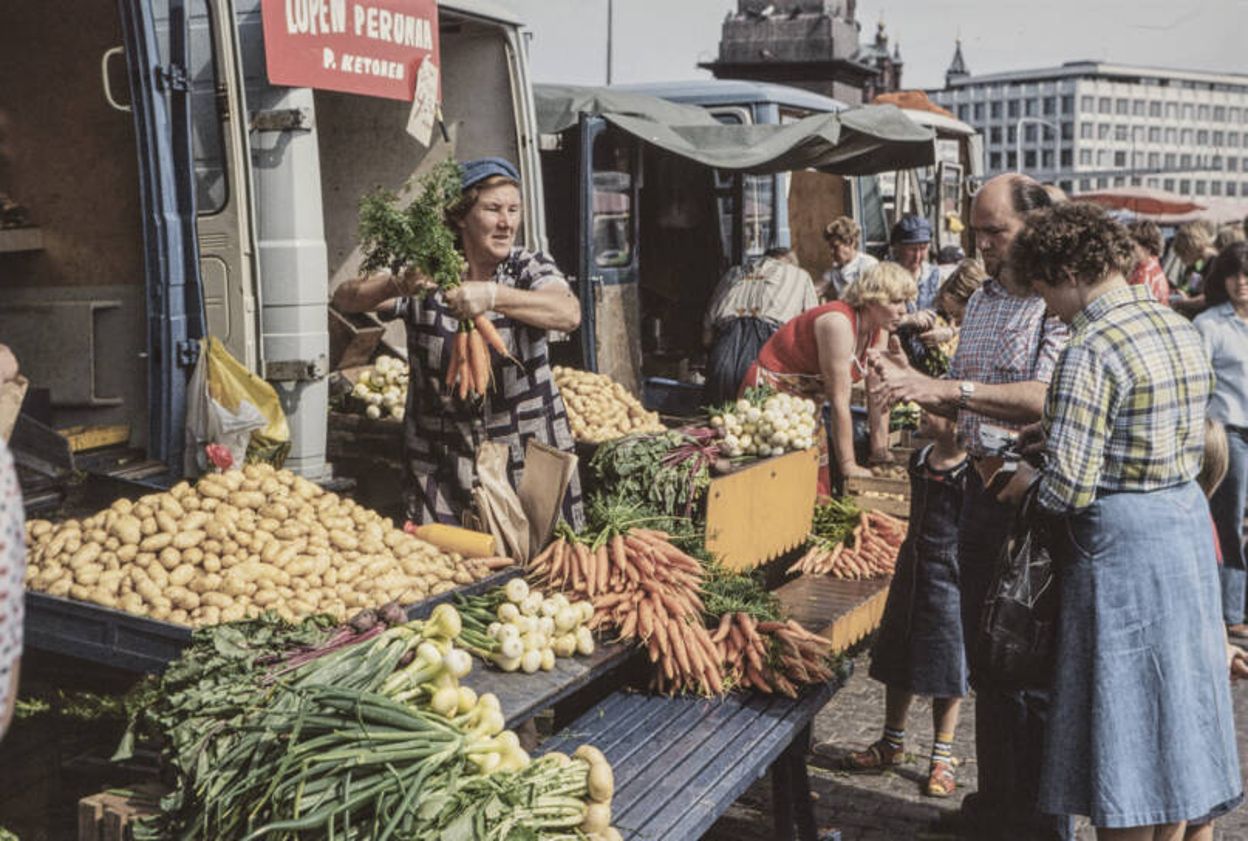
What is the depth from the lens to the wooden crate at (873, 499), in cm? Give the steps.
Edge pixels: (844, 490), (910, 499)
Real span parallel to the image plane: about 39.2 cm
Span in pixels = sqrt((910 - 844)^2 + (499 - 490)^2) = 67 px
Focal length: about 1170 px
Depth = focal length * real span / span in pixels = 1170 * 39.2 / 67 = 684.5 cm
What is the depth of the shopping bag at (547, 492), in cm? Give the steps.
Edge pixels: (569, 452), (528, 561)
Real span parallel to the image plane: about 40.4 cm
Span in pixels = sqrt((569 - 528)^2 + (561 - 452)^2) = 116 px
Depth = focal length * real span / span in pixels = 1170 * 40.4 / 116 = 407.5 cm
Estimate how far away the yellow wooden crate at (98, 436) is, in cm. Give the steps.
Edge pixels: (65, 439), (130, 428)
Real span parallel to the image plane: about 26.8 cm
Span in pixels = sqrt((130 - 65)^2 + (439 - 428)^2) = 66 px
Depth = focal length * real span / span in pixels = 1170 * 26.8 / 66 = 475.1 cm
